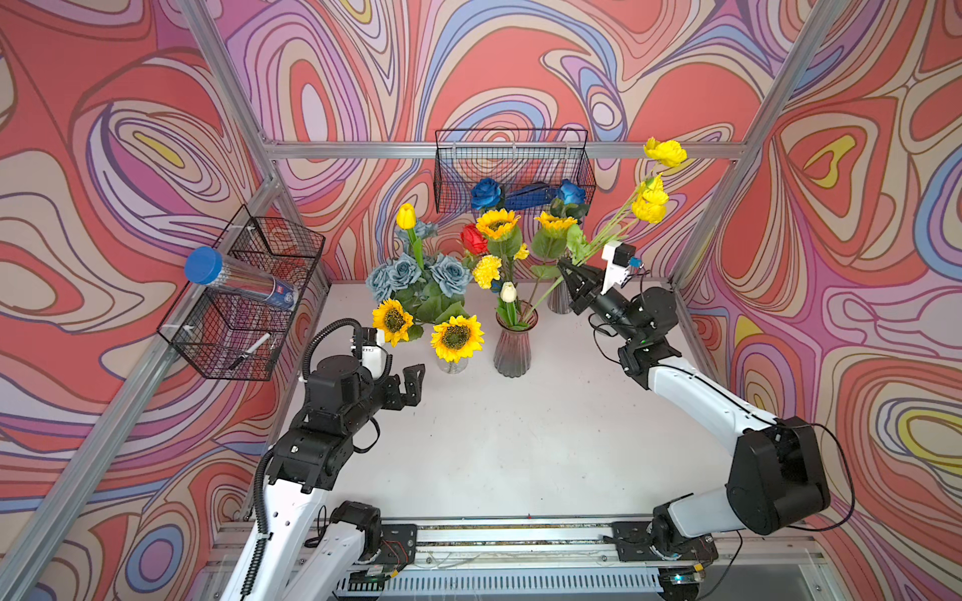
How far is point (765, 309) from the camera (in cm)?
86.8
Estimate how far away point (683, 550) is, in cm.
68.9
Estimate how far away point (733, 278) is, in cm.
99.1
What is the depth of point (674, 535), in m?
0.655
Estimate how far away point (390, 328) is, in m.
0.727
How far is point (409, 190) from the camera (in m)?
1.017
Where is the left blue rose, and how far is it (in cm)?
(485, 193), 75.5 cm
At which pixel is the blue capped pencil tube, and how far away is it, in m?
(211, 267), 0.624 m
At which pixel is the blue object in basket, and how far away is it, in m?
(537, 194), 0.917 m
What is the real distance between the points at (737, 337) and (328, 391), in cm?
100.7
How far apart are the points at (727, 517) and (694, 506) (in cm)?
7.6
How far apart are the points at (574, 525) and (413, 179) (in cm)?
92.6
